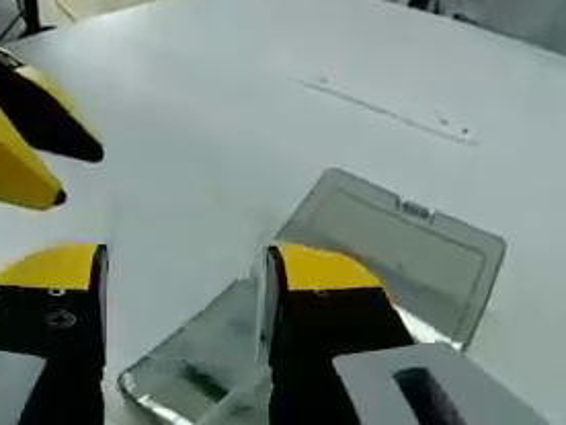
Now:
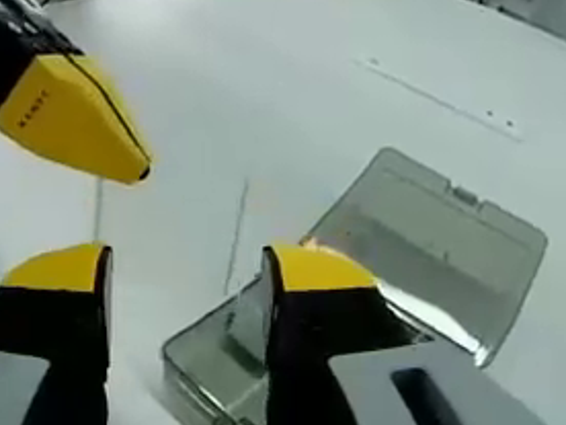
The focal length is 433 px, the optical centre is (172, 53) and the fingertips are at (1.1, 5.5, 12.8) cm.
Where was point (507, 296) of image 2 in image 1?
[467, 303]
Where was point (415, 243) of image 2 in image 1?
[368, 257]
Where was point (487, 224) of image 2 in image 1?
[440, 235]
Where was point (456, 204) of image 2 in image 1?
[406, 218]
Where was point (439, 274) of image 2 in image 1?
[397, 285]
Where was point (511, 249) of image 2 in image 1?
[468, 257]
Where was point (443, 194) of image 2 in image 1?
[393, 209]
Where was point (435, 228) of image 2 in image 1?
[388, 242]
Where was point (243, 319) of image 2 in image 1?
[199, 345]
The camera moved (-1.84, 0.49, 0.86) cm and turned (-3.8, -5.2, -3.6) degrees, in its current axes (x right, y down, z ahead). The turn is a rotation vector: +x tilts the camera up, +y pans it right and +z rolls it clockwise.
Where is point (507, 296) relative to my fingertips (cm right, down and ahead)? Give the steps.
In image 1: (467, 303)
Lens distortion: too large to triangulate
Depth: about 19.0 cm
Right of the camera: about 22.6 cm
Down from the camera: about 16.4 cm
From the fingertips = (right, down, depth) - fingertips = (22.6, 16.4, 19.0) - (1.1, 5.5, 12.8) = (21.5, 10.9, 6.2) cm
If I closed now, would that point be between the fingertips? no
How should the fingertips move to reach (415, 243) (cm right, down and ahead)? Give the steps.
In image 1: (368, 257)
Lens distortion: too large to triangulate
Depth: about 24.9 cm
Right of the camera: about 17.1 cm
Down from the camera: about 13.4 cm
From the fingertips = (right, down, depth) - fingertips = (17.1, 13.4, 24.9) - (1.1, 5.5, 12.8) = (16.0, 7.9, 12.1) cm
If I closed now, would that point be between the fingertips? no
